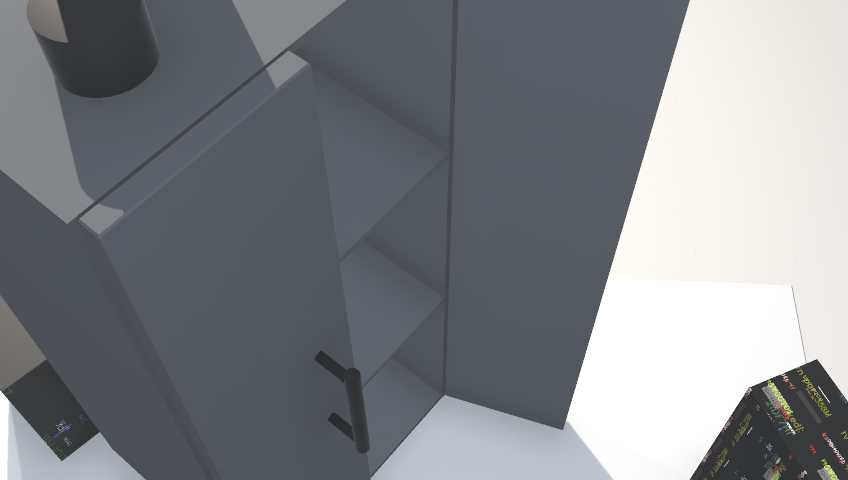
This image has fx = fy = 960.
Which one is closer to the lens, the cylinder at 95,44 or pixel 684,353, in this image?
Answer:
the cylinder at 95,44
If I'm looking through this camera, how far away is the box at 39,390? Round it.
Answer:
85 centimeters
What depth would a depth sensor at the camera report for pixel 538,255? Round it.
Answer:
72 centimeters
